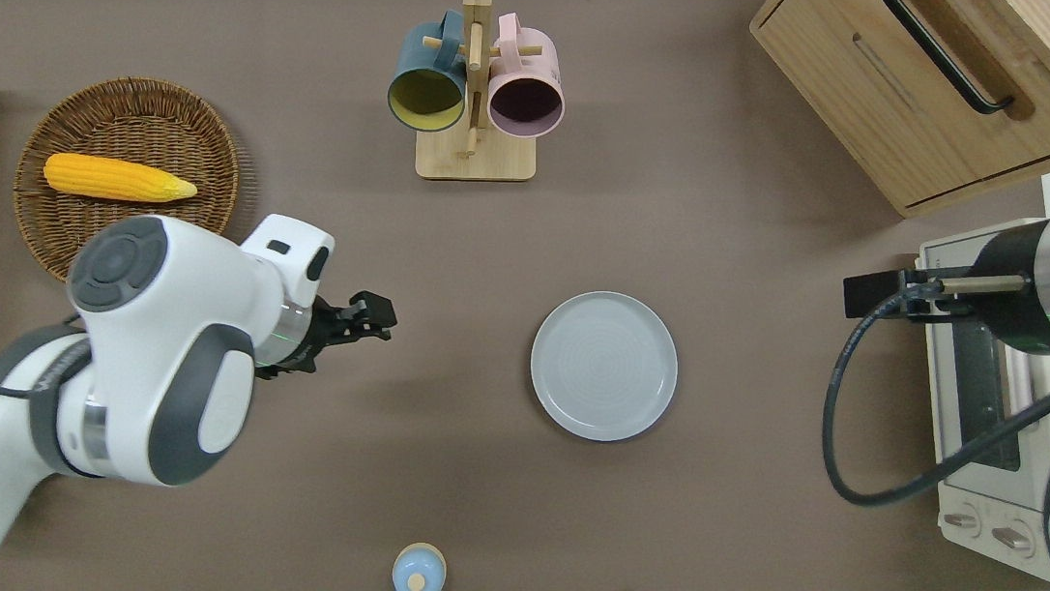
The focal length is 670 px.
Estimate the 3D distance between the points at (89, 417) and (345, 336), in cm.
26.2
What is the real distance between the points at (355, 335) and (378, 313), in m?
0.037
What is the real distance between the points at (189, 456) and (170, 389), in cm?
4.6
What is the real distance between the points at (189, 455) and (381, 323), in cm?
26.0
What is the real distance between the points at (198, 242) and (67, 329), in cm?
13.4
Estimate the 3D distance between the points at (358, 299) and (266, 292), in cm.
13.3
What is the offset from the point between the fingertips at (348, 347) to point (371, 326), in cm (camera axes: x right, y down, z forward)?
3.5, -3.0, -5.1
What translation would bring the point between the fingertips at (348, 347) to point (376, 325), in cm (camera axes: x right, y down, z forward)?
4.1, -3.1, -5.2
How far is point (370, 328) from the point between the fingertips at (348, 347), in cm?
7.4
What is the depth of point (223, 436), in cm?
45.8
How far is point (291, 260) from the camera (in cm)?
55.7
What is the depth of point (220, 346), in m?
0.448
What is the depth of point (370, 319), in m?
0.653
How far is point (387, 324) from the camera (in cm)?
68.1
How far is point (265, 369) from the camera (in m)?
0.669
